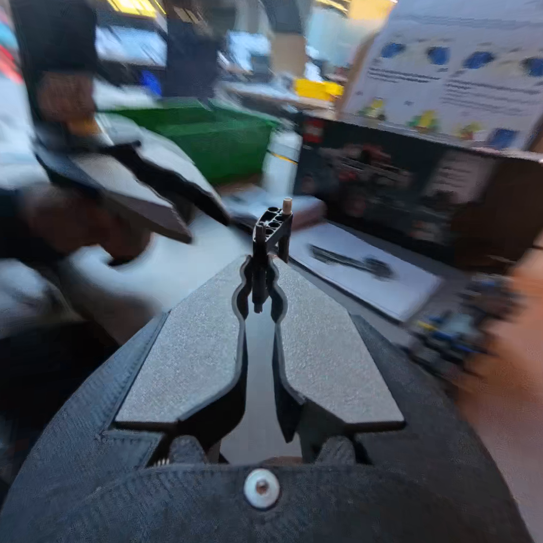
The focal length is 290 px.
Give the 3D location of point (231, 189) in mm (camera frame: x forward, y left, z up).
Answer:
(543, 75, 146)

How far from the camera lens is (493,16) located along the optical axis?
0.476m

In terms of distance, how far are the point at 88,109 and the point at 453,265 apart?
0.455 m

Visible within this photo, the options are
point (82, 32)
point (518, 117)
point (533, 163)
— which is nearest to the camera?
point (82, 32)

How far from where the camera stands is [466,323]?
0.846 ft

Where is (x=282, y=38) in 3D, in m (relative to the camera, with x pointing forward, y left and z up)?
(2.036, -0.066, 1.525)

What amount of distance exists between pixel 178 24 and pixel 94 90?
1.892 metres

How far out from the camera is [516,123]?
1.488 ft

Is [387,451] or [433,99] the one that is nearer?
[387,451]

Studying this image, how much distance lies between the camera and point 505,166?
350mm

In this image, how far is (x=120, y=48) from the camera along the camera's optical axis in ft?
10.709

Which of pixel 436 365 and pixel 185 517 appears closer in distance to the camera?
pixel 185 517

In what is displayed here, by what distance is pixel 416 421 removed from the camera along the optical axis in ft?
0.211

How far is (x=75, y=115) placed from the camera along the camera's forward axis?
0.760ft

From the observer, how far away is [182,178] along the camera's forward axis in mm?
206

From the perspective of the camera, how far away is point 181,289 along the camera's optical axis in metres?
0.304

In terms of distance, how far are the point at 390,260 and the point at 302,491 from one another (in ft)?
1.301

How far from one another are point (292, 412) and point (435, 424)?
0.103ft

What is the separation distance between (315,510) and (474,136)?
57.7 cm

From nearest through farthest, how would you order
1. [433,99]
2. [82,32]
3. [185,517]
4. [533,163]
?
[185,517]
[82,32]
[533,163]
[433,99]

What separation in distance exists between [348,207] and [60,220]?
0.375 m

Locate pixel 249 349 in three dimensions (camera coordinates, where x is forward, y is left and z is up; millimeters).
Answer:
(253, 20, -69)

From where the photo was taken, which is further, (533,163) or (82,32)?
(533,163)
